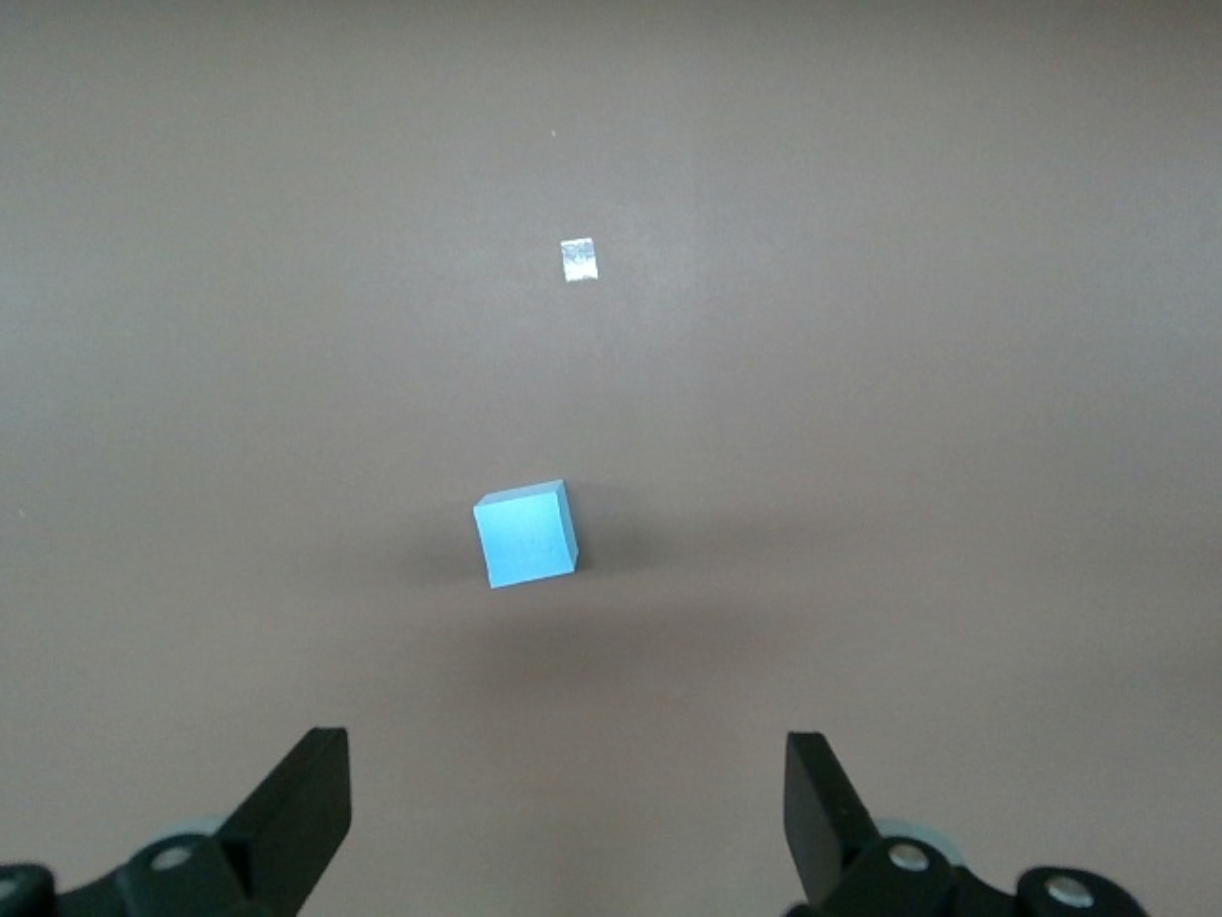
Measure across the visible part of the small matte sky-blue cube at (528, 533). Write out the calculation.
True size ≈ 6.5 cm
Edge pixels: (482, 543), (572, 524)
Apparent size = √((572 − 482)² + (543 − 524)²) = 92 px
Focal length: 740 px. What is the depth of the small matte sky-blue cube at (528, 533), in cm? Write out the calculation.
Depth = focal length × true size ÷ apparent size = 740 × 6.5 ÷ 92 = 52.3 cm
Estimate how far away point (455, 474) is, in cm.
57.6
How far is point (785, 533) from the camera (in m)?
0.584
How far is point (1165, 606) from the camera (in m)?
0.594
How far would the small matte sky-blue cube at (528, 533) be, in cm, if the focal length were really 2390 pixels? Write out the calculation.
Depth = focal length × true size ÷ apparent size = 2390 × 6.5 ÷ 92 = 168.9 cm
